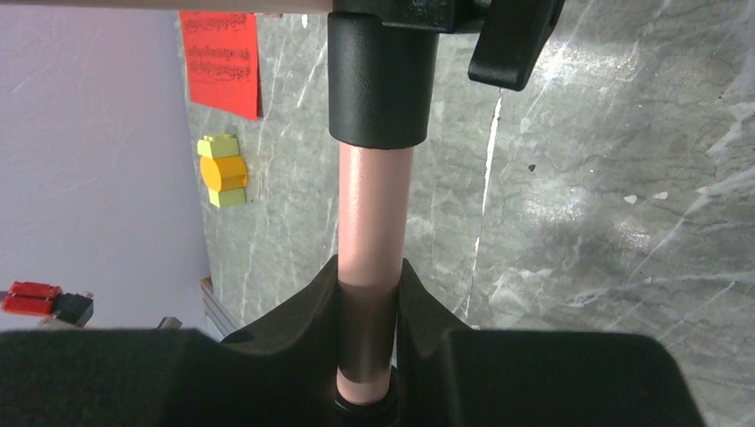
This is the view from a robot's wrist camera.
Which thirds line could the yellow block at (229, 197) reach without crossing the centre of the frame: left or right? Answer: left
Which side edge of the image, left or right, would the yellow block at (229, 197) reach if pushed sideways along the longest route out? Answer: right
